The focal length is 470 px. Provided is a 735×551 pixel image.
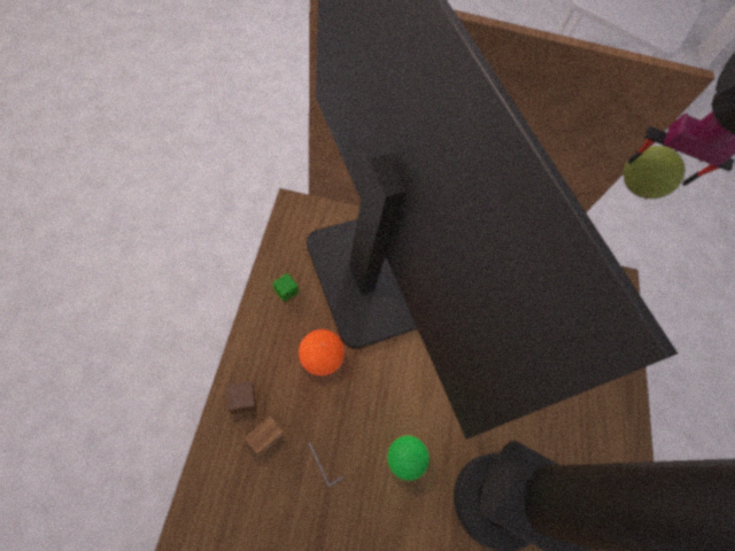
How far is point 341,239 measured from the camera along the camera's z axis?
2.628 ft

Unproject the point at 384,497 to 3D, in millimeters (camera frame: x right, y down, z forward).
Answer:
(23, 304, 643)

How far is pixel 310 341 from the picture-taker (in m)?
0.668

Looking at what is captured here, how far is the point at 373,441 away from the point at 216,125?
1.579 meters

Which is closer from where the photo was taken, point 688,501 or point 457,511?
point 688,501

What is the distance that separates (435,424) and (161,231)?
4.279 ft

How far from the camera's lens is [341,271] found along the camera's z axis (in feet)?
2.541

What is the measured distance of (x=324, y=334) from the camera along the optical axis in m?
0.675

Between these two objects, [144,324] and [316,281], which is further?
[144,324]

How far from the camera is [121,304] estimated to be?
1508 millimetres

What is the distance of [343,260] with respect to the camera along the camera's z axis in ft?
2.573

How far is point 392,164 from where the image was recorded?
0.540 meters

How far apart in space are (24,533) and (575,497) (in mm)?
1427

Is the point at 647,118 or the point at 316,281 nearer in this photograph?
the point at 316,281

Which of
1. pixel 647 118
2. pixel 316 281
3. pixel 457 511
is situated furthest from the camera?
pixel 647 118

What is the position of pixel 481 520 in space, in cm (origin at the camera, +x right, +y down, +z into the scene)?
(14.9, 31.9, 61.3)

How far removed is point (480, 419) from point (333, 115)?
482mm

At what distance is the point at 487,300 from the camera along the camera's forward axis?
0.422m

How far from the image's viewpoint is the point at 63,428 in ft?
4.375

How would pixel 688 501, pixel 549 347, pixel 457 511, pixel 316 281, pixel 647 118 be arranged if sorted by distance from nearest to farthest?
pixel 688 501
pixel 549 347
pixel 457 511
pixel 316 281
pixel 647 118

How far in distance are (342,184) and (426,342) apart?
2.332 ft

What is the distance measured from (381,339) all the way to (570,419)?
1.027 ft

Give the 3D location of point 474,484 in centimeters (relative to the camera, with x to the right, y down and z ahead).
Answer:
(14.4, 28.1, 63.1)
